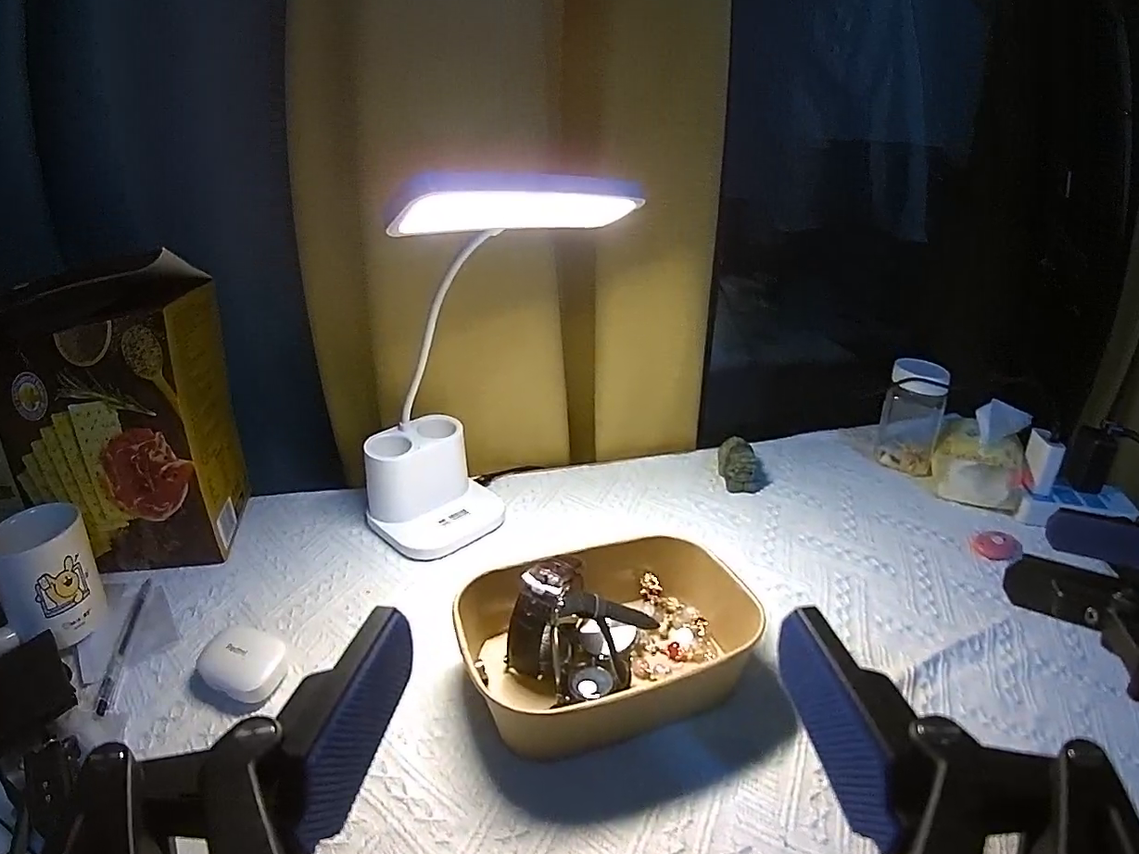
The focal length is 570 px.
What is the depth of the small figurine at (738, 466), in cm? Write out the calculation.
Real size ≈ 5.5 cm
Edges: (726, 441), (752, 492)
Size in pixels = √((752 − 726)² + (492 − 441)²) = 57 px
Distance from the camera = focal length × real size / size in pixels = 570 × 5.5 / 57 = 55.0 cm
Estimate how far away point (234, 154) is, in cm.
36.4
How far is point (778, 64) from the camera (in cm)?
48.7
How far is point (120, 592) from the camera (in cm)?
33.3
